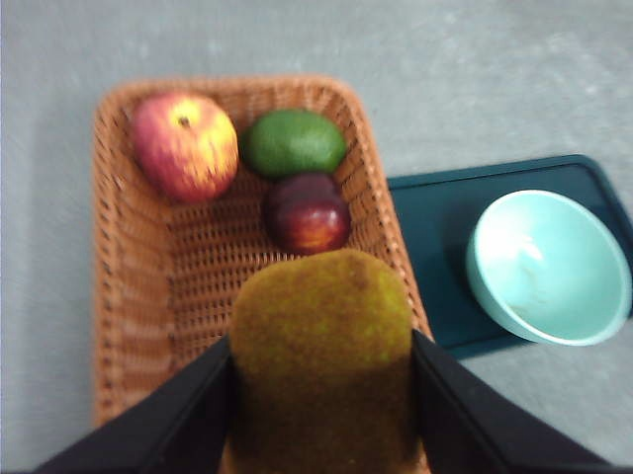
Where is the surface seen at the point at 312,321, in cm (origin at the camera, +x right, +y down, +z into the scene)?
(-0.3, 1.9, 9.9)

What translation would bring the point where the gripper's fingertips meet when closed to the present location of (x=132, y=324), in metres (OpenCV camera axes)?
(-0.116, 0.022, 0.147)

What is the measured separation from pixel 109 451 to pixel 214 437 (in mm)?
30

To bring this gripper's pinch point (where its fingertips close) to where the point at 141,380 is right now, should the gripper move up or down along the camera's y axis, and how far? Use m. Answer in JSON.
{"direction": "down", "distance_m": 0.055}

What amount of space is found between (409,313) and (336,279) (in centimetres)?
2.1

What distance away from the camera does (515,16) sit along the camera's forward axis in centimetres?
53.7

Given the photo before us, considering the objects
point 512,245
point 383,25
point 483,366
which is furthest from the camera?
point 383,25

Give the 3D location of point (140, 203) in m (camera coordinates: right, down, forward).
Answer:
(-0.128, -0.024, 0.314)

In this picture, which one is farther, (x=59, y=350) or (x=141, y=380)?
(x=59, y=350)

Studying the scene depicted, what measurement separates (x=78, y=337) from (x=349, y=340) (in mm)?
272

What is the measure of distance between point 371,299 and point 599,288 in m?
0.319

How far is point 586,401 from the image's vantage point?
352 millimetres

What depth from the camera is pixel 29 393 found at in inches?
11.25

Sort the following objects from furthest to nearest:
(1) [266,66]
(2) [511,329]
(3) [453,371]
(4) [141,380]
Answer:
1. (1) [266,66]
2. (2) [511,329]
3. (4) [141,380]
4. (3) [453,371]

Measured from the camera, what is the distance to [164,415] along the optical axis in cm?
8.2

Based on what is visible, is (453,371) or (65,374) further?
(65,374)

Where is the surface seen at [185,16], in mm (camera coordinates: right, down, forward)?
(-136, -217, 442)

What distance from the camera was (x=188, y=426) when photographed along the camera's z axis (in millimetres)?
85

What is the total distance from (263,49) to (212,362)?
40.1cm

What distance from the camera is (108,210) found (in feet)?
0.926

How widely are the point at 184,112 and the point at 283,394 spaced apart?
0.823 ft

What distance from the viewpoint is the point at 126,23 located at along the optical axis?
0.426m

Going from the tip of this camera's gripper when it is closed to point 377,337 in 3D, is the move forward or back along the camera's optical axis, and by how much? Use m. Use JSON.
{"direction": "back", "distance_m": 0.024}

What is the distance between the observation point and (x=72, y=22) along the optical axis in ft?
1.368

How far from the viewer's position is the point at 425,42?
490mm

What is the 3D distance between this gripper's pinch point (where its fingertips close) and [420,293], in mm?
251
